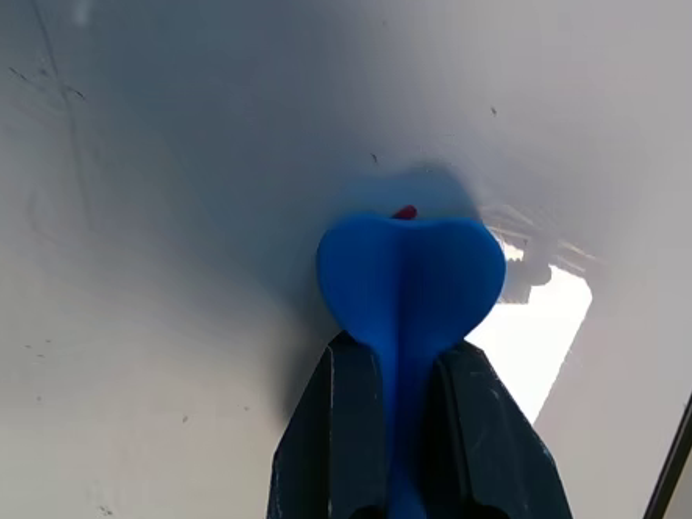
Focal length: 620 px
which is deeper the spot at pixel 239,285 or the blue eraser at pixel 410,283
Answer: the spot at pixel 239,285
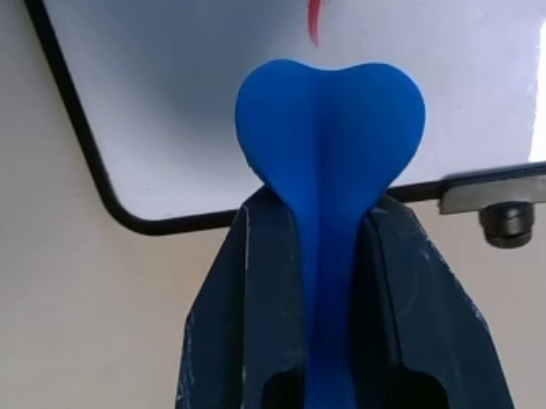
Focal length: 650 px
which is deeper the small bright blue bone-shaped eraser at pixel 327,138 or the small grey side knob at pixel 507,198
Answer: the small grey side knob
